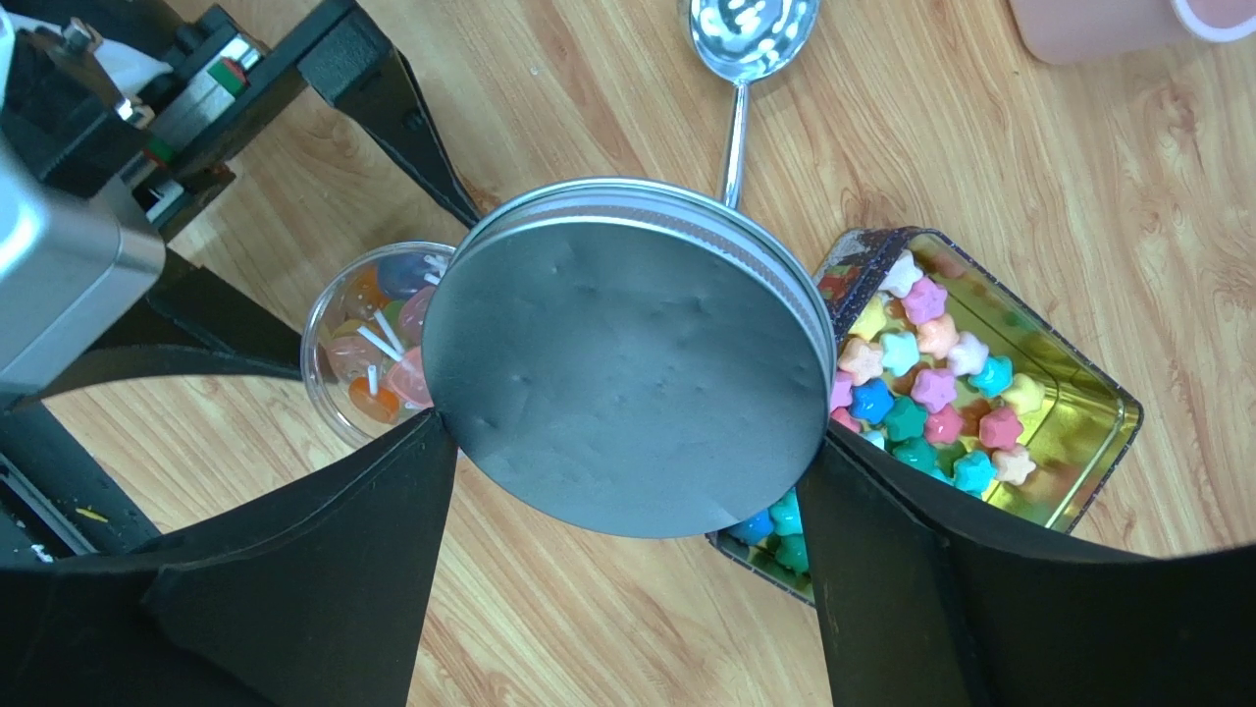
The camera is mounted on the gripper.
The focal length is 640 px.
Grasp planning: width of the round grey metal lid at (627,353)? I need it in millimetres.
Best guess: 77 millimetres.

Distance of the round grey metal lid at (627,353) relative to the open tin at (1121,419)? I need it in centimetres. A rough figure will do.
I'd say 33 centimetres.

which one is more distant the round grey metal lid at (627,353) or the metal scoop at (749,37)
The more distant is the metal scoop.

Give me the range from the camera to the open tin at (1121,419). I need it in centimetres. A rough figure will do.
The open tin at (1121,419) sits about 32 centimetres away.

